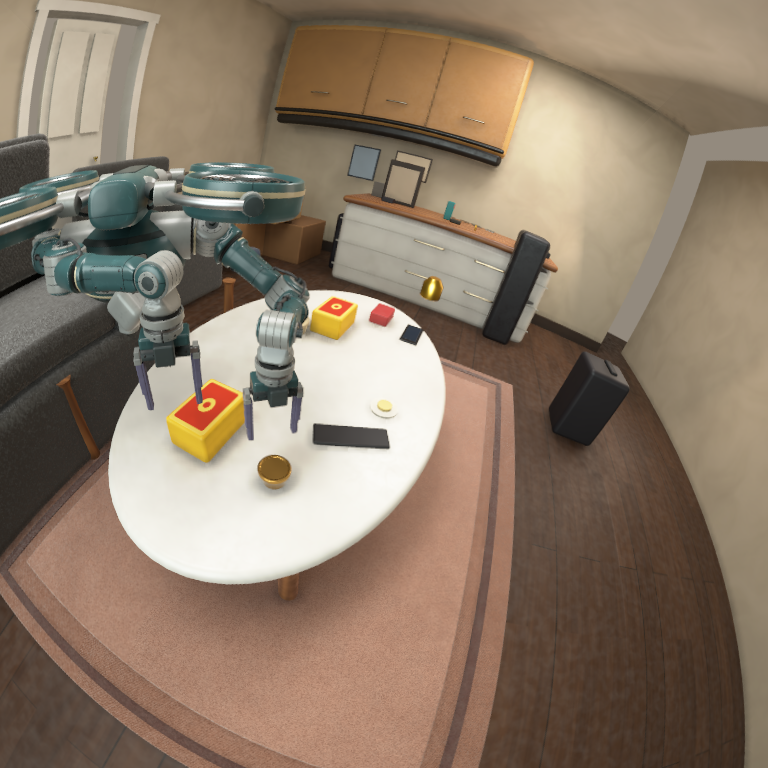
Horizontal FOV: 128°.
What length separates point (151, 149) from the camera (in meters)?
1.829

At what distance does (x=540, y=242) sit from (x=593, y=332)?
1.624 m

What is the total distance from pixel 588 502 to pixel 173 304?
1867 mm

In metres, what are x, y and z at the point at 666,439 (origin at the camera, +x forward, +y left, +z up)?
(2.208, -2.408, -0.473)

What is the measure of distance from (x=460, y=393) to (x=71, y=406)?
1.864 meters

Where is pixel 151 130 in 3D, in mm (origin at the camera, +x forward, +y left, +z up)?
(1717, 1813, 1976)

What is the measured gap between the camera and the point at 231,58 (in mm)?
1914

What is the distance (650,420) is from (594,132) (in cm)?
270.5

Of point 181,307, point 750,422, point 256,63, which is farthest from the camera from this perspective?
point 256,63

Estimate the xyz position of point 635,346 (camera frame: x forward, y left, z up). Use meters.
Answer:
(3.261, -2.946, 0.439)

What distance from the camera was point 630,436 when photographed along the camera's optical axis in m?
2.088

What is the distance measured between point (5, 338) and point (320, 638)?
55.61 inches

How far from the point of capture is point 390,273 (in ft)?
9.058

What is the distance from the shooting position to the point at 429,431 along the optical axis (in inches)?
38.26

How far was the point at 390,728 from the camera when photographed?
594 mm

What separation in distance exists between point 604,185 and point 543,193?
0.644 m

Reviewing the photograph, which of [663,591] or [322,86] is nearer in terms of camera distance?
[663,591]

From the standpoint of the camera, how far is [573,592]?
3.475ft

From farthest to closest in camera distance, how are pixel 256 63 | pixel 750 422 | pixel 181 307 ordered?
pixel 256 63 > pixel 750 422 > pixel 181 307

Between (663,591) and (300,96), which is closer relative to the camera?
(663,591)

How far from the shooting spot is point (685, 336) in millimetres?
2348

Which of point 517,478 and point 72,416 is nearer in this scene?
point 72,416

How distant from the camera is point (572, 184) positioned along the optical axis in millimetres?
2525
